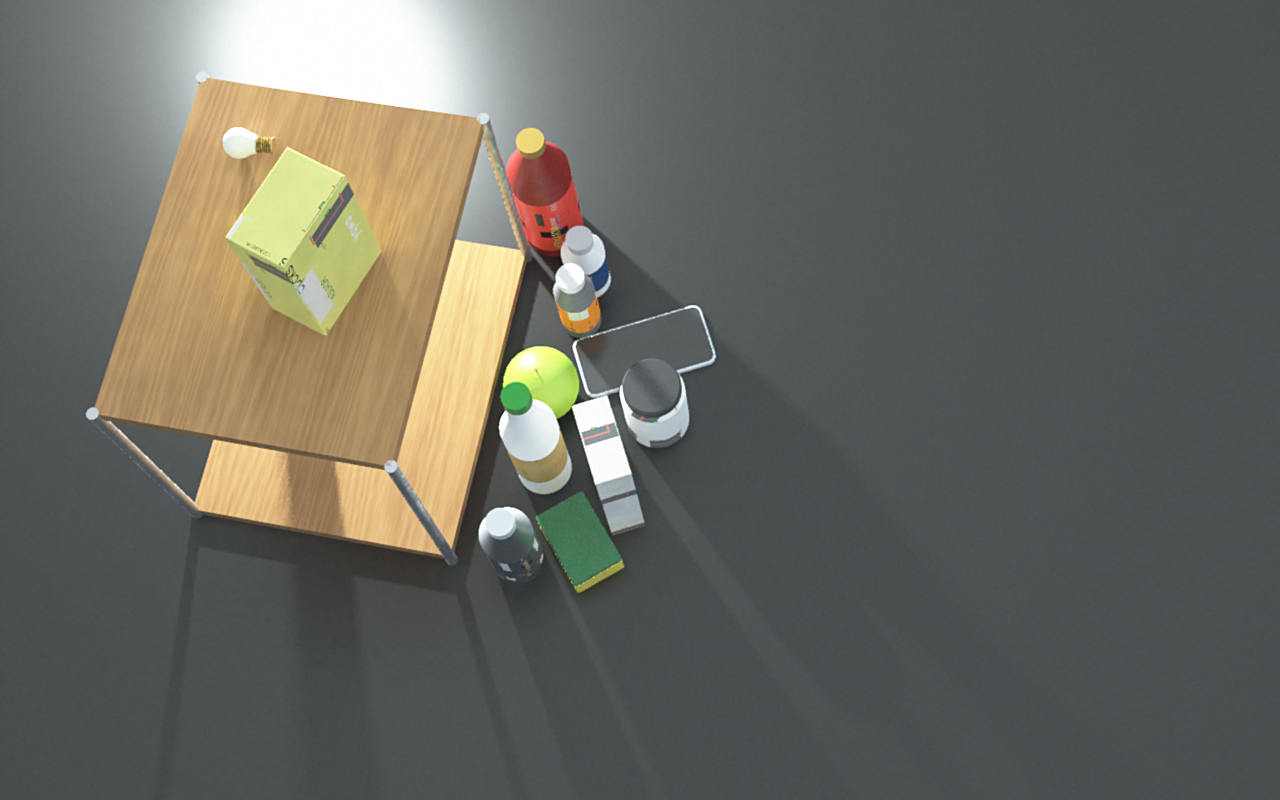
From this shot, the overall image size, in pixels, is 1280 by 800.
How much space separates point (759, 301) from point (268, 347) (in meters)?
0.598

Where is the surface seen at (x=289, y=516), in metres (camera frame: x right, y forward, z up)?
(-0.388, 2.017, -0.129)

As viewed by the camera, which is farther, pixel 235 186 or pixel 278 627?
pixel 278 627

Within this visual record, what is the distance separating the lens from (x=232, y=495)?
2031mm

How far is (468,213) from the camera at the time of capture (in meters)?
2.149

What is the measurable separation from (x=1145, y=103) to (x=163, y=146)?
117.2 centimetres

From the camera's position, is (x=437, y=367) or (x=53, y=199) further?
(x=53, y=199)

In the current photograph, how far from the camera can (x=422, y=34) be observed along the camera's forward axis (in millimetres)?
2239

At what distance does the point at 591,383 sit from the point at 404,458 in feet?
0.738

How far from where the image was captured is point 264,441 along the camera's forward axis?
1.713m

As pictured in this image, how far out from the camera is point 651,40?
87.06 inches

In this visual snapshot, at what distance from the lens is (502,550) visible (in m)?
1.886

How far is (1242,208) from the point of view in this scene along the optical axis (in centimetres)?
207.4

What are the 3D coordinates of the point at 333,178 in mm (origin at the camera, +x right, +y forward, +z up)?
(-273, 1625, 197)

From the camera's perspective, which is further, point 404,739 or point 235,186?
point 404,739

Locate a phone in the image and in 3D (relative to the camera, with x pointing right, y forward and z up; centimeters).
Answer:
[640,342], at (0.1, 206.6, 6.5)

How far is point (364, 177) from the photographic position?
1.803 metres

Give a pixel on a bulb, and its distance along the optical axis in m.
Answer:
(247, 143), 1.798 m

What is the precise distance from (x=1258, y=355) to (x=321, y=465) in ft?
3.428
